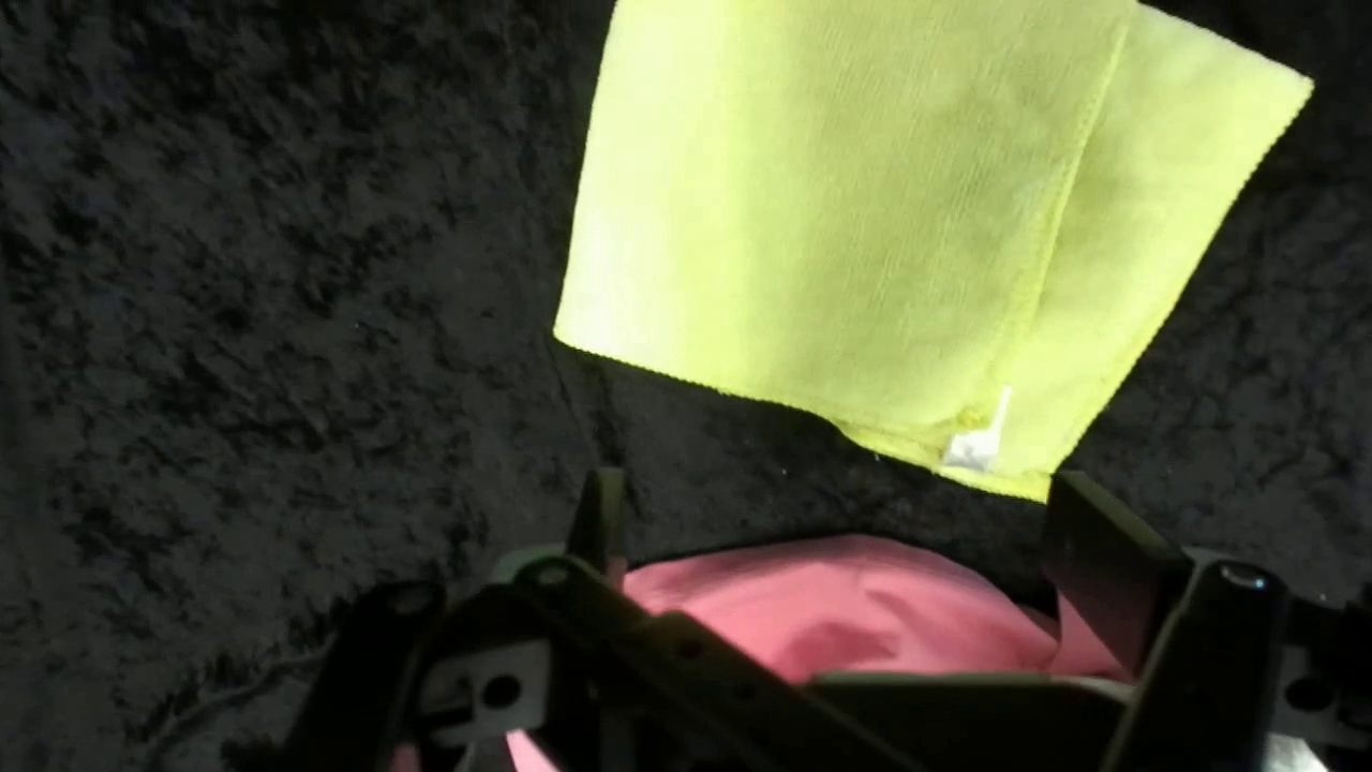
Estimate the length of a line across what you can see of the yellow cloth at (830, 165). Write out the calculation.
Real size ≈ 20.6 cm
Edge pixels: (597, 83), (1183, 289)
Apparent size = √((1183 - 597)² + (289 - 83)²) = 621 px
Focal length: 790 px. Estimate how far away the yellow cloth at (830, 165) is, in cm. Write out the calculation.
Distance from the camera = focal length · real size / apparent size = 790 · 20.6 / 621 = 26.2 cm
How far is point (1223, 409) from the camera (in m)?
0.282
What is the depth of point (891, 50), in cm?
24.4
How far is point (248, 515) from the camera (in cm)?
33.5
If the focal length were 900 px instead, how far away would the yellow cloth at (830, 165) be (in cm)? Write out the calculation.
Distance from the camera = focal length · real size / apparent size = 900 · 20.6 / 621 = 29.9 cm
